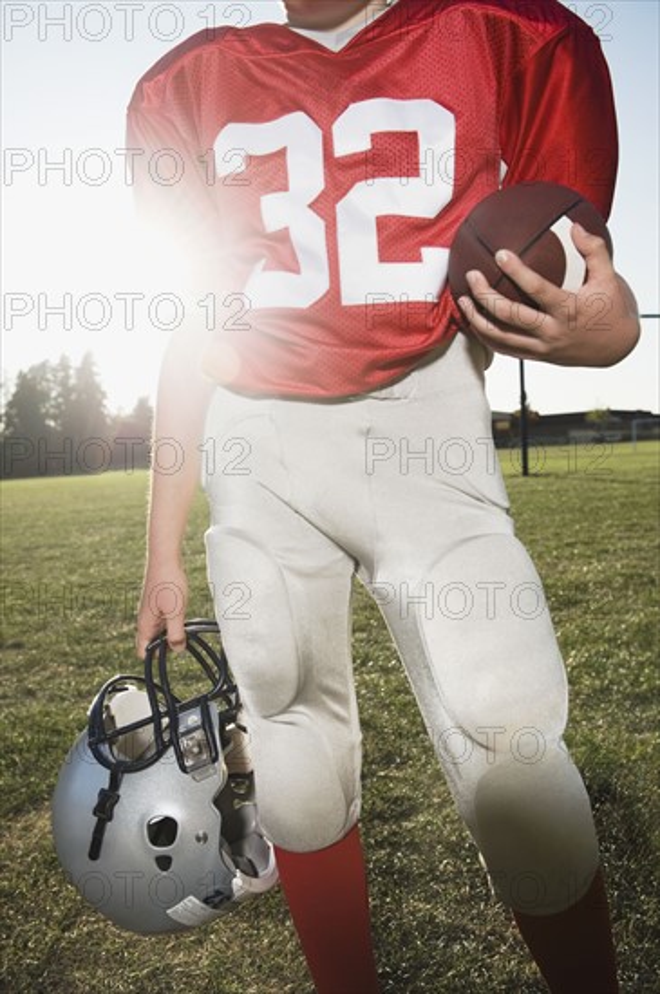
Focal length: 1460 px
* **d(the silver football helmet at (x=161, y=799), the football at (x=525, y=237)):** 82 centimeters.
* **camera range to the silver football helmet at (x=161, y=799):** 180 centimeters.
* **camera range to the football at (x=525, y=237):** 148 centimeters.
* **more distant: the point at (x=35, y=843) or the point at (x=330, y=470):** The point at (x=35, y=843).
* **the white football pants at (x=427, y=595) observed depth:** 146 centimeters.
